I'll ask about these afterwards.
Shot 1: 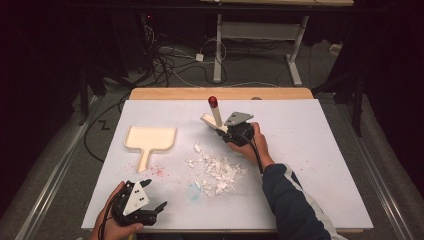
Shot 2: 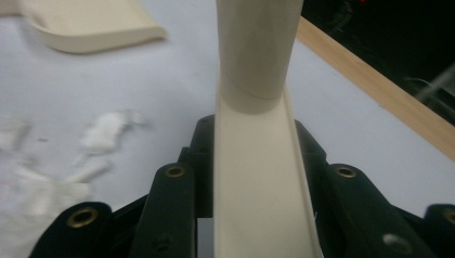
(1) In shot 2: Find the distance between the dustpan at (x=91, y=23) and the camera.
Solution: 8.8 in
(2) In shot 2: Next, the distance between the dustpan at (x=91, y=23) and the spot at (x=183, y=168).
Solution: 8.6 in
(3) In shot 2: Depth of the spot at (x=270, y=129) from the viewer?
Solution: 3.5 in
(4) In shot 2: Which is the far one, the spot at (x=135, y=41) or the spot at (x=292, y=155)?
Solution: The spot at (x=135, y=41)
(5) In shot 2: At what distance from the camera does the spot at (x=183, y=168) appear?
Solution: 2.9 in
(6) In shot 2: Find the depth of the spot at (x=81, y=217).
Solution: 2.4 in
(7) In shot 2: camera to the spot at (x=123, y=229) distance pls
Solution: 2.6 in
